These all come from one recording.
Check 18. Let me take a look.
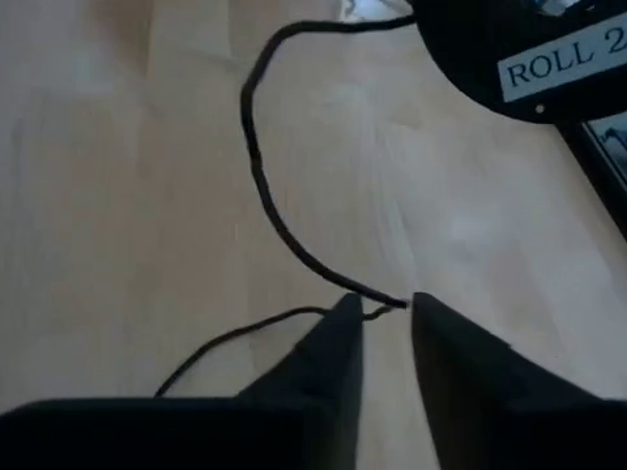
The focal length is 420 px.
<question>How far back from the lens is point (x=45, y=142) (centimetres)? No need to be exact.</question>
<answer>Roughly 17 cm</answer>
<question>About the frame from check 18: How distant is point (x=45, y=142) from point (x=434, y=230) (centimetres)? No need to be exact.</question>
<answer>Roughly 18 cm</answer>
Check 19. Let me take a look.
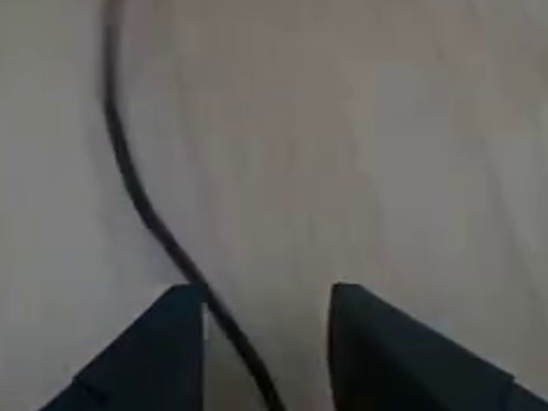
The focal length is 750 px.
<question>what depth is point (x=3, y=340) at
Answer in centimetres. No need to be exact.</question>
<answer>Roughly 11 cm</answer>
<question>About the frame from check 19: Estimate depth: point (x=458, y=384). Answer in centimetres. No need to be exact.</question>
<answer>Roughly 8 cm</answer>
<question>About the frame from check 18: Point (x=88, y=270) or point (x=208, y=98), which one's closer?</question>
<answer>Point (x=88, y=270)</answer>
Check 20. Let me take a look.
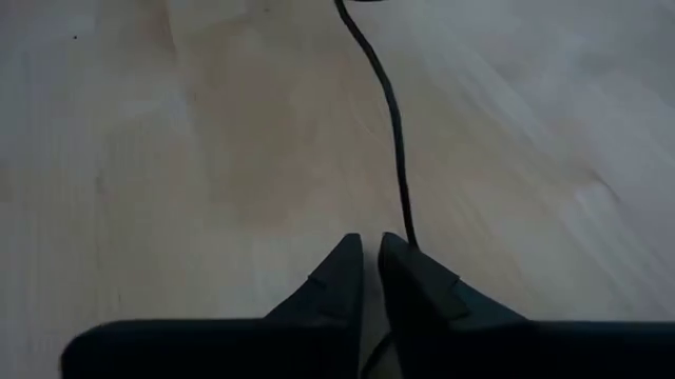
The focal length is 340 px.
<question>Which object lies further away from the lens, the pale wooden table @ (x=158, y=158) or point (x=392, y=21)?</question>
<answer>Point (x=392, y=21)</answer>
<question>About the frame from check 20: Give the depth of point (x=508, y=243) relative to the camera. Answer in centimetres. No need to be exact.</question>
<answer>Roughly 10 cm</answer>
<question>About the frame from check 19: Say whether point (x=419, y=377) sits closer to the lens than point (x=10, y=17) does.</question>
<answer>Yes</answer>
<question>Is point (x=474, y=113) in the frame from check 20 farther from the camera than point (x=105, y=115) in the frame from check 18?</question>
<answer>No</answer>
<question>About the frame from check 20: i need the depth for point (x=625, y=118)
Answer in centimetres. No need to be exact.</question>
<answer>Roughly 12 cm</answer>
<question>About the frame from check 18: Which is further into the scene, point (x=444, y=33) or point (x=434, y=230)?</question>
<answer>Point (x=434, y=230)</answer>
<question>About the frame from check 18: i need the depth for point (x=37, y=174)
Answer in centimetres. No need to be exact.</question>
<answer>Roughly 16 cm</answer>
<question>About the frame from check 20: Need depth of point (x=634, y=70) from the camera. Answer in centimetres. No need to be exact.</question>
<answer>Roughly 13 cm</answer>
